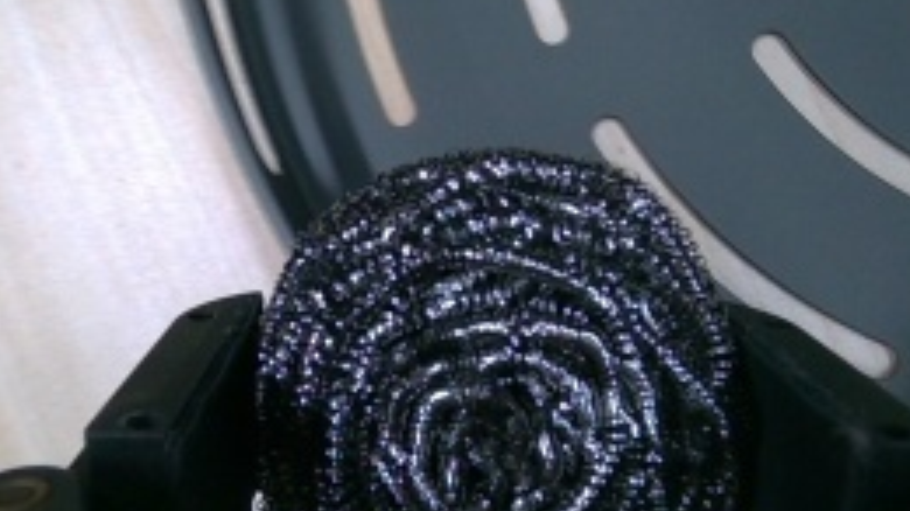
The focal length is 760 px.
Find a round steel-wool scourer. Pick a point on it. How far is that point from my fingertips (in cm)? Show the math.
Where the fingertips would meet: at (460, 348), depth ≈ 11.2 cm
Round steel-wool scourer: at (498, 358), depth ≈ 6.6 cm
Ahead = object depth − fingertip depth = 6.6 − 11.2 = -4.6 cm
Right of the fingertips ≈ 0.0 cm
Down from the fingertips ≈ -0.3 cm
Distance = √(ahead² + right² + down²) = √((-4.6)² + 0.0² + (-0.3)²) = 4.6 cm
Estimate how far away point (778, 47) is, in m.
0.170
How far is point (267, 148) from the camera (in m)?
0.184
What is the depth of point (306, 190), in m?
0.182
